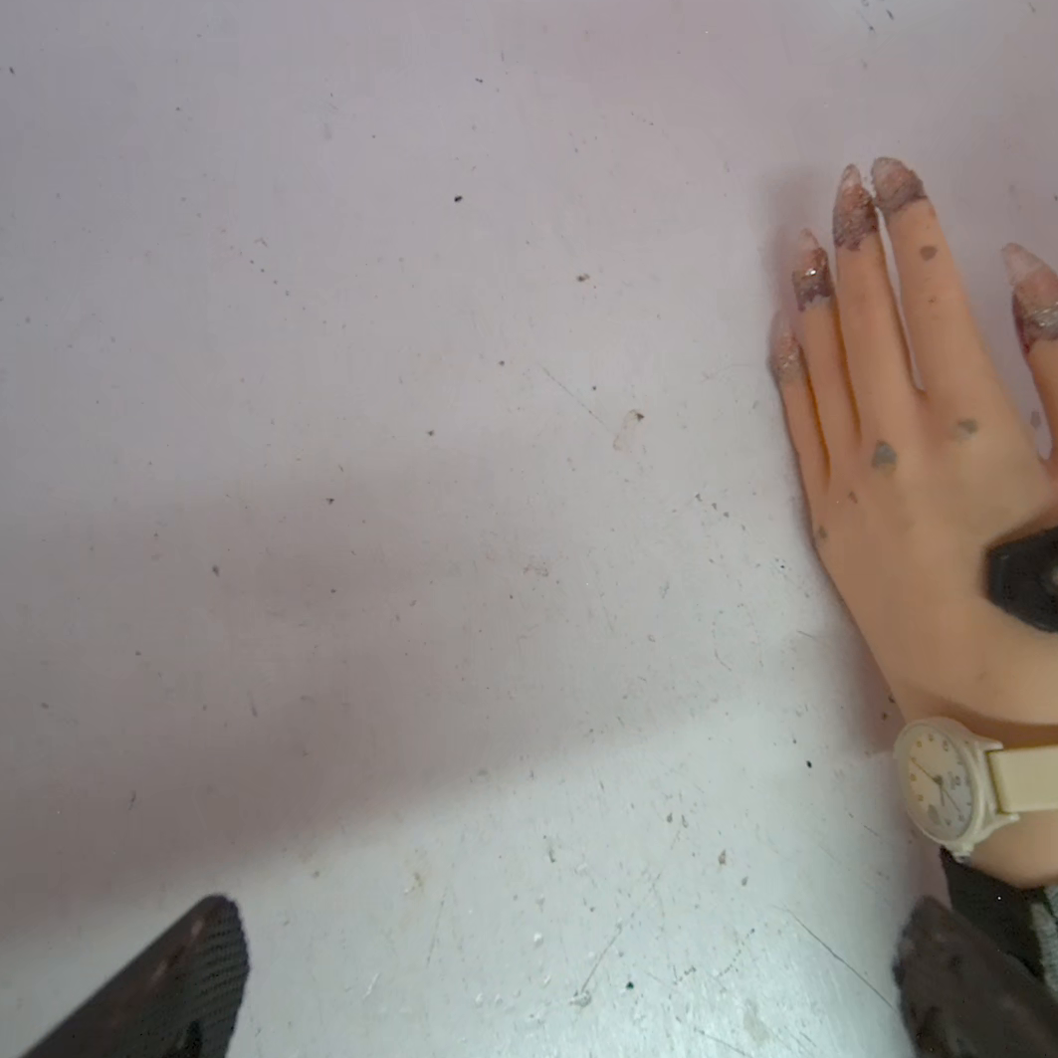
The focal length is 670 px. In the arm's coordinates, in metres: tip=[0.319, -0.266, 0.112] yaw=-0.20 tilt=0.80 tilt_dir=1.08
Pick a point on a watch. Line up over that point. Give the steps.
Watch: at (1019, 782)
Where the gripper would land: (459, 856)
Error right in the image ≈ 0.139 m
Error up in the image ≈ 0.017 m
Image right, in the arm's axes = (cos(yaw), sin(yaw)) = (cos(-0.20), sin(-0.20)) = (0.980, -0.199)
Image up, in the arm's axes = (-sin(yaw), cos(yaw)) = (0.199, 0.980)
Move = error right × image right + error up × image up = 0.139 × (0.980, -0.199) + 0.017 × (0.199, 0.980) = (0.140, -0.011) m
Goal = tip + move = (0.319, -0.266) + (0.140, -0.011) = (0.459, -0.277) m
Length of the move = √(0.140² + (-0.011)²) = 0.140 m
Lined up to begin with (within 0.02 m)? 0.140 ≥ 0.02, so no
